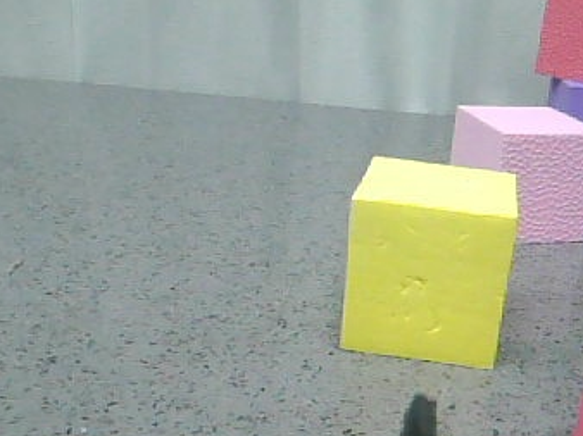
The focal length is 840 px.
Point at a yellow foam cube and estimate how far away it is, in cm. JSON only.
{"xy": [432, 226], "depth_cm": 30.2}
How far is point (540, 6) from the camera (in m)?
0.708
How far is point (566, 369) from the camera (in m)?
0.330
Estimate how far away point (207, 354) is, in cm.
31.5
